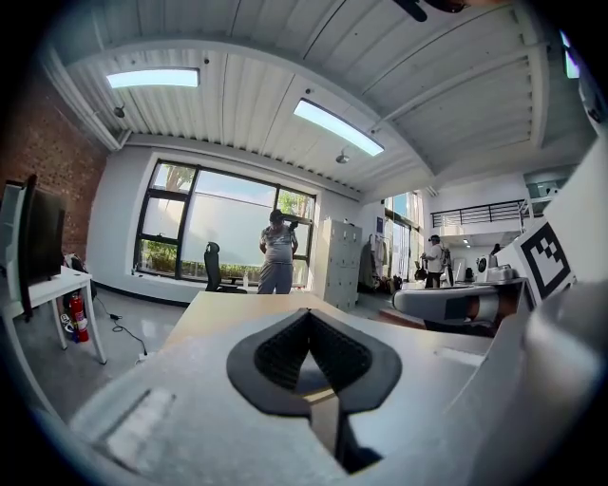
Q1. The point at (181, 265) is how far from the camera? A rough figure will do.
A1. Approximately 209 centimeters.

Q2. Determine the distance from the table at (218, 313) to the point at (222, 251). A rough figure will do.
A2. About 209 centimeters.

Q3. Figure out the depth difference between the point at (406, 221) and the closer table at (218, 313)
A rough figure will do.
A3. Approximately 469 centimeters.

Q4. Check which of the point at (232, 114) and the point at (222, 251) is farther from the camera.
A4. The point at (222, 251) is further away.

Q5. What's the spatial distance between the point at (232, 114) and the point at (181, 265)? A rough figure will do.
A5. It comes to 259 centimeters.

Q6. I'm trying to figure out if the point at (231, 141) or the point at (223, 265) is closer to the camera. Which?
A6. The point at (231, 141), by the look of it.

Q7. Report the depth value at the point at (386, 183). A rough figure will do.
A7. I'd say 287 centimeters.

Q8. Please determine how far apart the point at (406, 221) and the point at (223, 265) are. A rough figure will do.
A8. About 662 centimeters apart.

